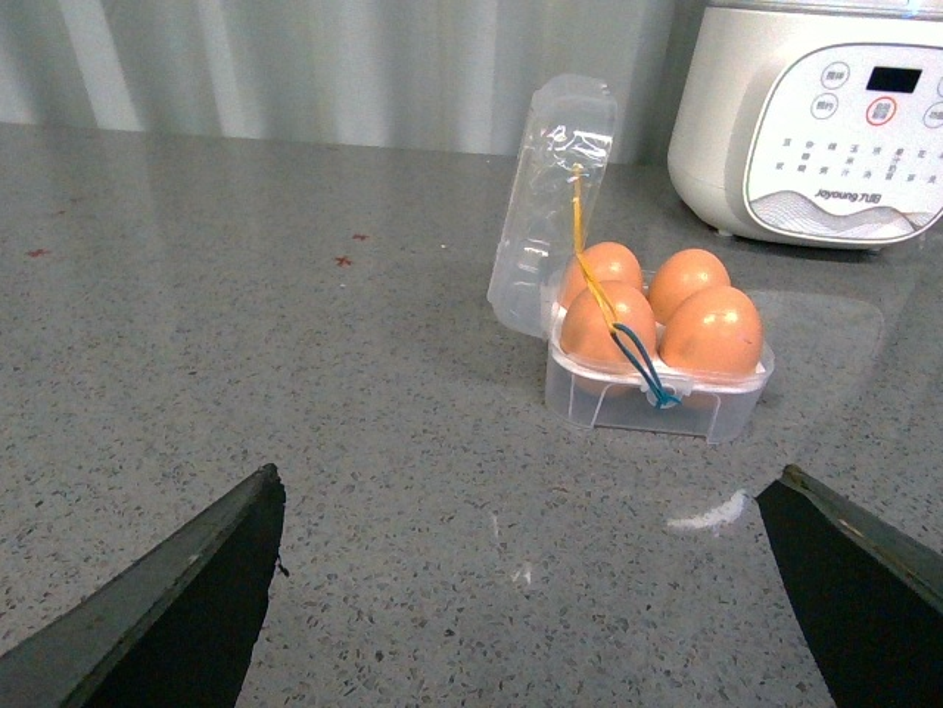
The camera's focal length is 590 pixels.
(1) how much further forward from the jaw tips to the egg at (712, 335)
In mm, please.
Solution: approximately 141mm
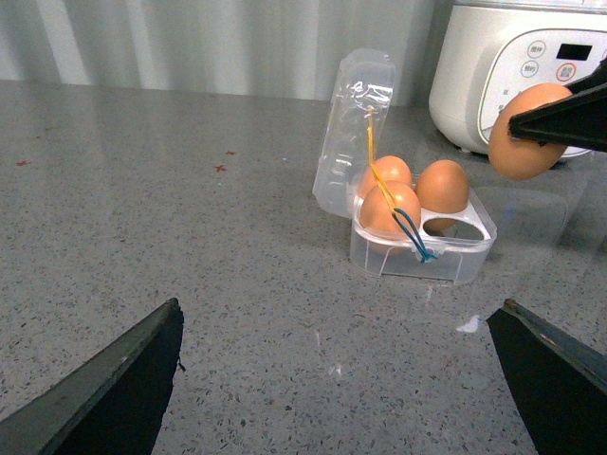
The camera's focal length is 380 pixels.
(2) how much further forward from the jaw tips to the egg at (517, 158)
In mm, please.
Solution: approximately 154mm
